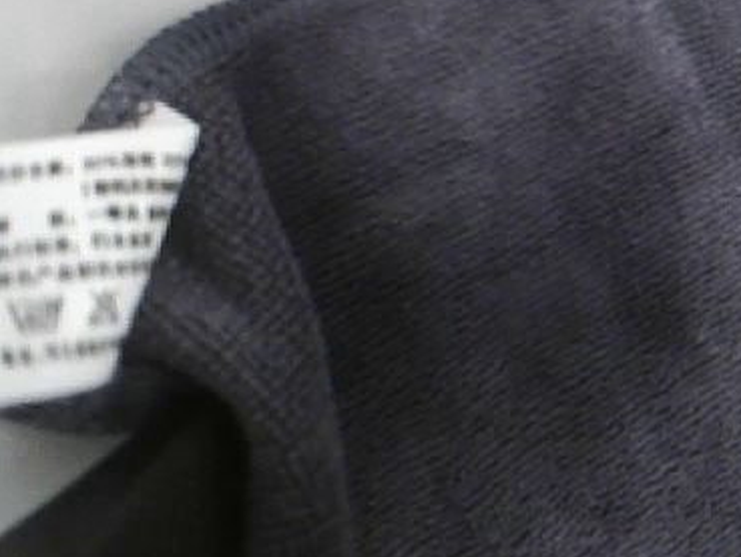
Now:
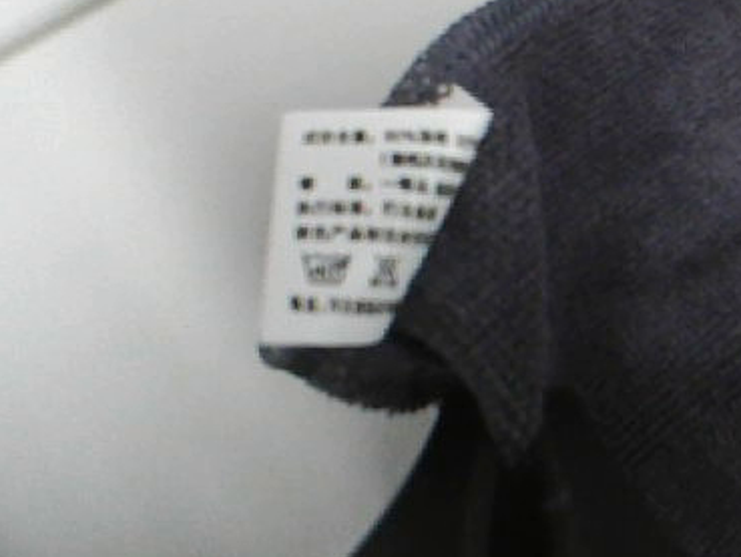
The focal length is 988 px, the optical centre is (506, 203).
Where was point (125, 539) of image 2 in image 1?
out of view
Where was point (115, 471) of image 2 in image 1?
out of view
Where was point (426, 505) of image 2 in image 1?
on the gripper
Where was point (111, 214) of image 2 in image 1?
out of view
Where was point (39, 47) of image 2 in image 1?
out of view
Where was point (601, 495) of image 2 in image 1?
on the gripper
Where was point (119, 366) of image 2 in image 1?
out of view
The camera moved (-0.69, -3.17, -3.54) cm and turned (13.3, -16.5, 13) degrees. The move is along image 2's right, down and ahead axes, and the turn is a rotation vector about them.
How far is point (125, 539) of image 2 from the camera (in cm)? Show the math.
Match in image 1: out of view, so can't triangulate
Depth: about 16.3 cm
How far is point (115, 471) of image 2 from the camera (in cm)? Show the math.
Match in image 1: out of view, so can't triangulate
Depth: about 16.6 cm
